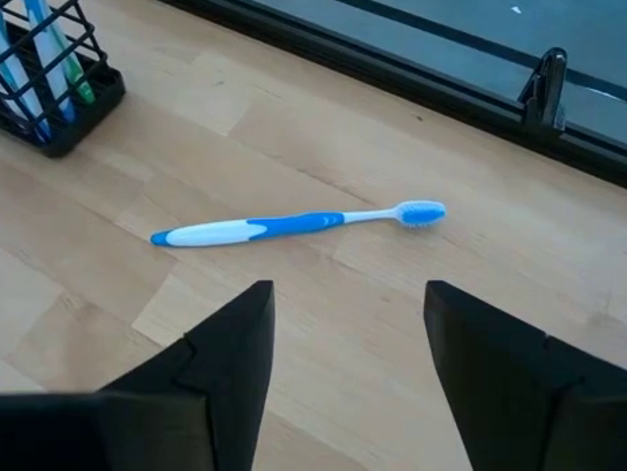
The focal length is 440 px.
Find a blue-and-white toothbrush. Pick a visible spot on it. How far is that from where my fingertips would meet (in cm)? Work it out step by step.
Where the fingertips would meet: pixel (356, 299), depth ≈ 10.9 cm
Blue-and-white toothbrush: pixel (296, 228), depth ≈ 26.9 cm
Forward = object depth − fingertip depth = 26.9 − 10.9 = 16.0 cm
Right of the fingertips ≈ -2.1 cm
Down from the fingertips ≈ -1.7 cm
Total distance = √(forward² + right² + down²) = √(16.0² + (-2.1)² + (-1.7)²) = 16.2 cm
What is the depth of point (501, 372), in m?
0.072
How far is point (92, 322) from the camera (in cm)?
24.4
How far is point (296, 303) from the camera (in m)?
0.252
